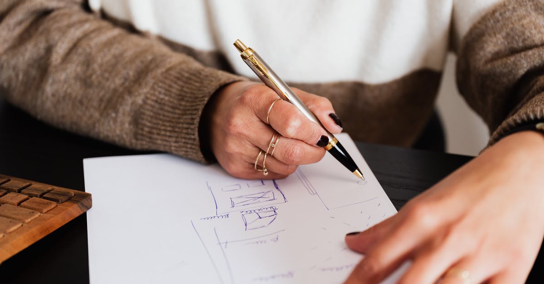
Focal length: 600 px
(1) depth of the sweater cuff at pixel column 177, row 110
Use cm. Answer in a sentence.
Solution: The depth at the sweater cuff at pixel column 177, row 110 is 47.0 centimeters.
(2) depth of the stacked gold ring at pixel column 266, row 154
Use cm. Answer in a sentence.
Solution: The depth at the stacked gold ring at pixel column 266, row 154 is 42.5 centimeters.
(3) depth of the wooden key at pixel column 38, row 204
Use cm. Answer in a sentence.
Solution: The depth at the wooden key at pixel column 38, row 204 is 37.1 centimeters.
(4) depth of the ballpoint pen at pixel column 294, row 100
Use cm. Answer in a sentence.
Solution: The depth at the ballpoint pen at pixel column 294, row 100 is 41.8 centimeters.
(5) depth of the spot at column 191, row 92
Use cm. Answer in a sentence.
Solution: The depth at the spot at column 191, row 92 is 47.0 centimeters.
